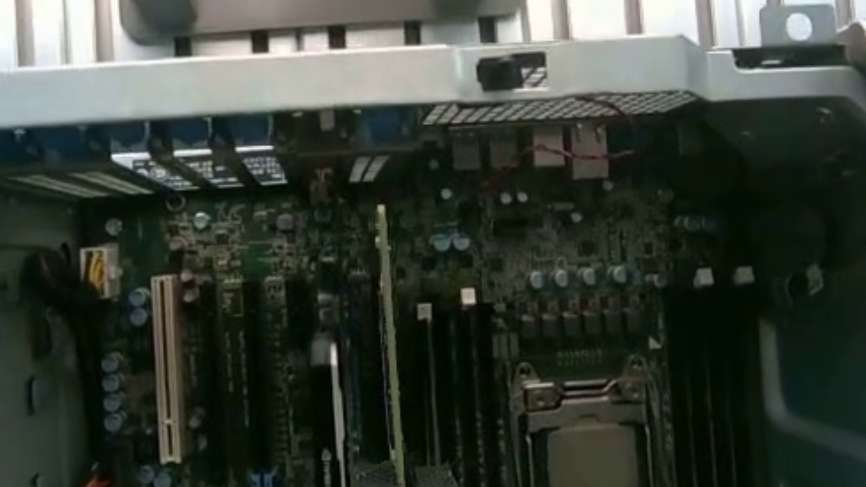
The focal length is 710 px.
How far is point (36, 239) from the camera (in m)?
0.289
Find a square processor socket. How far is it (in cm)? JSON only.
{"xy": [596, 464], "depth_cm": 33.6}
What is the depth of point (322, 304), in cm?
33.9
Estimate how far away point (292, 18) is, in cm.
36.0
